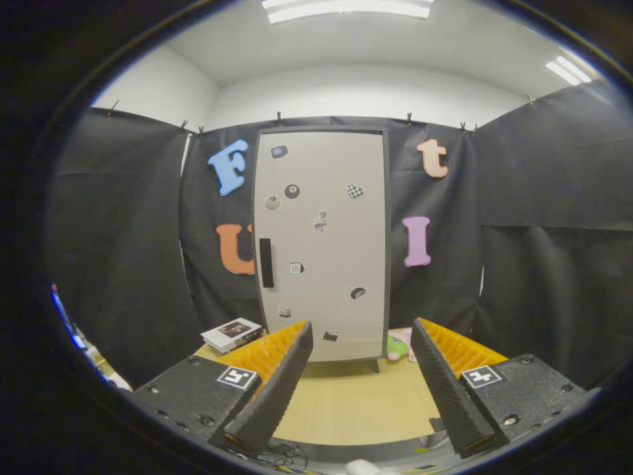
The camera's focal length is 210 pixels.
Camera-wise, point [389, 90] or point [337, 332], which is closer? Reply in plain English.

That's point [337, 332].

depth of the black vertical handle seen at [266, 262]
A rough figure will do. Reply in plain English.

59cm from the camera.

Which is at less depth: point [504, 173] or the shoe cabinet seen at [322, 245]? Reply in plain English.

Should be the shoe cabinet seen at [322, 245].

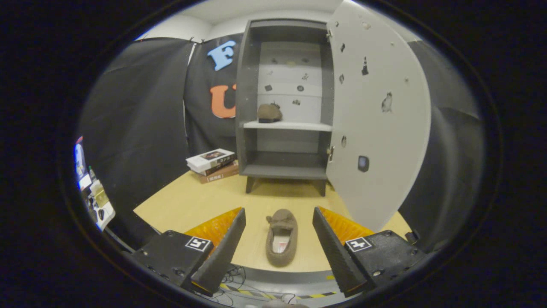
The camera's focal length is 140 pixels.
Camera-wise, the table seen at [184, 205] or point [302, 149], which is closer? Reply in plain English.

That's the table seen at [184, 205].

depth of the dark bottom shelf seen at [283, 171]
A rough figure will do. Reply in plain English.

58cm from the camera.

Which is at less depth: point [188, 143] or point [172, 157]? Reply in plain English.

Should be point [172, 157].

